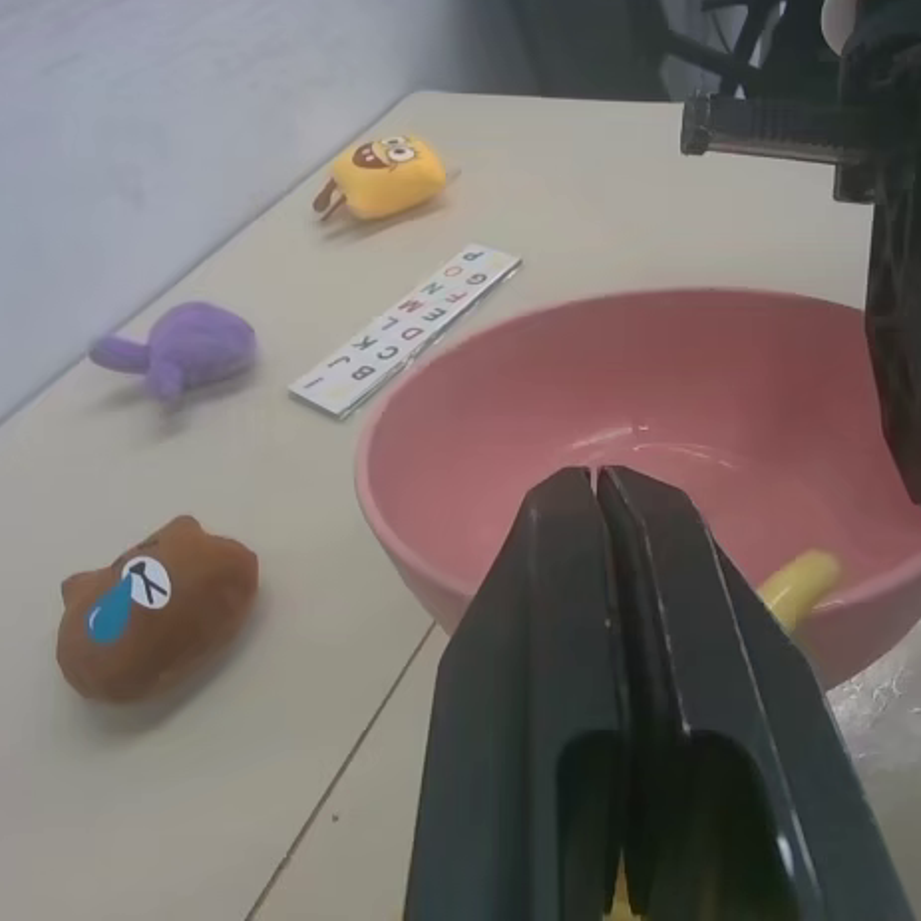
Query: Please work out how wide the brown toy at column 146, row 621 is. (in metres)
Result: about 0.066 metres
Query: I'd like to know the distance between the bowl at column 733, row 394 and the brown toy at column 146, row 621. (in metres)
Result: about 0.288 metres
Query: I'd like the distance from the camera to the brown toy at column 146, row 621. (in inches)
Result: about 14.1 inches
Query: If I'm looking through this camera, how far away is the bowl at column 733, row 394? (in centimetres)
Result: about 22.1 centimetres
